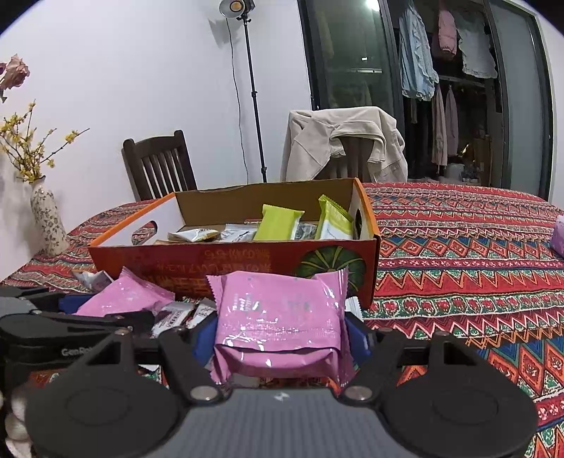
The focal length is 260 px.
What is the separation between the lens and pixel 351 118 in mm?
1009

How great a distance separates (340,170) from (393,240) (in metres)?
0.886

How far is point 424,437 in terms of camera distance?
0.120ft

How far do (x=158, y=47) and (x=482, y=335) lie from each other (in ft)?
4.830

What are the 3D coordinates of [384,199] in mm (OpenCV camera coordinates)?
(205, -111, 497)

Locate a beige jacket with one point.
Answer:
(338, 141)

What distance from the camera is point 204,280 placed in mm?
239

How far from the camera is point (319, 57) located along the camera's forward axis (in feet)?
4.994

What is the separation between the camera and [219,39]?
1.341 m

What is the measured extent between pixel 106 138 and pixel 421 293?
99.7 centimetres

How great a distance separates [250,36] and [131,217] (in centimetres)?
179.9

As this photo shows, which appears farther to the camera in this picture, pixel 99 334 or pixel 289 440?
pixel 99 334

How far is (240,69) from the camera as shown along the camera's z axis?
1.465m

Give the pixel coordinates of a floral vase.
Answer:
(48, 222)

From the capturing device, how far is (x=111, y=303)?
194 millimetres

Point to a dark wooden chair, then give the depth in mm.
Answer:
(159, 166), 976 mm

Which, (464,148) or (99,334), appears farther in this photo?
(464,148)

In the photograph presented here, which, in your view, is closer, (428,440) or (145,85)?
(428,440)

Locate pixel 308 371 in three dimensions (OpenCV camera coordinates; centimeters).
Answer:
(1.2, 5.4, 11.3)

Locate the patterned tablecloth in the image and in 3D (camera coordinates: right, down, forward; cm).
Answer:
[458, 247], at (23.8, -0.9, 29.7)

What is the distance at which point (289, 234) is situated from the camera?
27.4 cm
